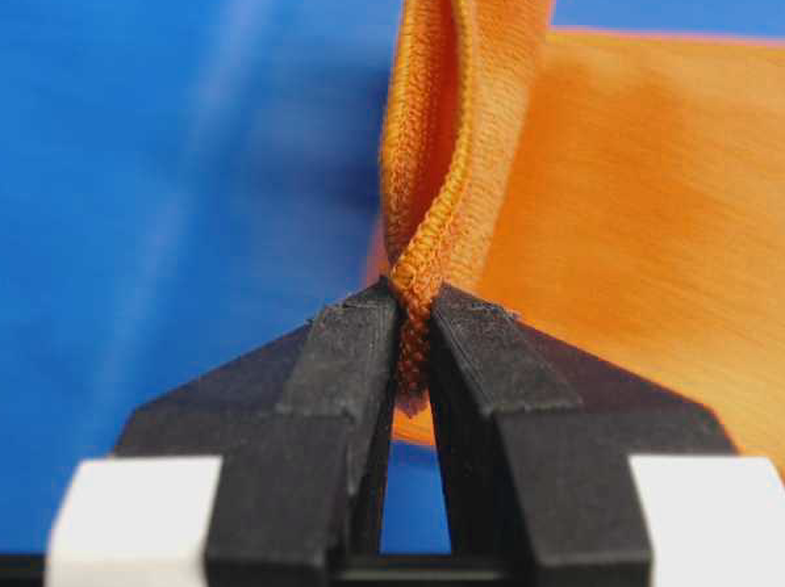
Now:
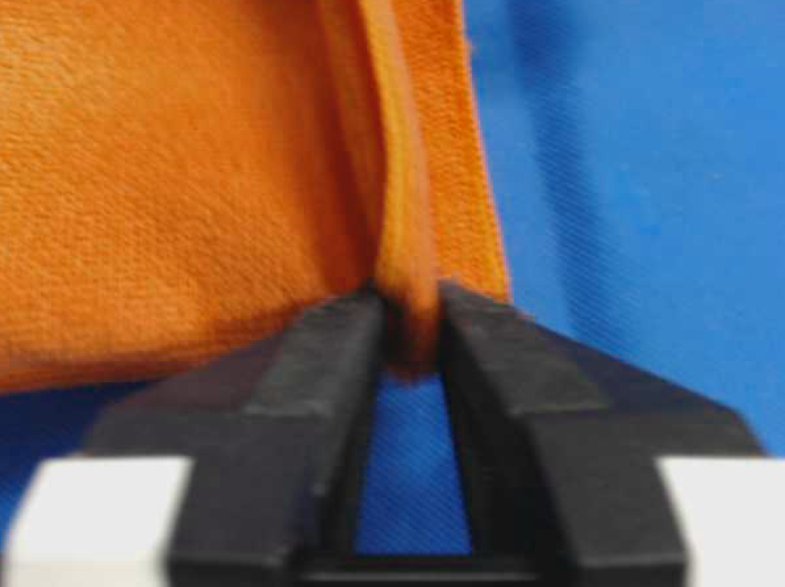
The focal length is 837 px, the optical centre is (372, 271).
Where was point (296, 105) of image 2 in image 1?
out of view
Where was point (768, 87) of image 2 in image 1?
out of view
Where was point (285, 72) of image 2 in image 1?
out of view
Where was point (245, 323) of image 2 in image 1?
out of view
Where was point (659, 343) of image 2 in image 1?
out of view
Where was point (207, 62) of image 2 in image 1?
out of view
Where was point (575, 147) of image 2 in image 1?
out of view
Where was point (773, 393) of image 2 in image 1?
out of view
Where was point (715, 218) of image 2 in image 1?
out of view
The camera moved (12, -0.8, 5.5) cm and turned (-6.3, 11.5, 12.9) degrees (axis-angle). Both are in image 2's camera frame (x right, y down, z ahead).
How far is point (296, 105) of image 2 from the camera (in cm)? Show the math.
Same point in image 1: out of view, so can't triangulate
Depth by eye ≈ 17.8 cm
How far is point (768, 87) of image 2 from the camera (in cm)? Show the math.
Same point in image 1: out of view, so can't triangulate
Depth by eye ≈ 21.5 cm
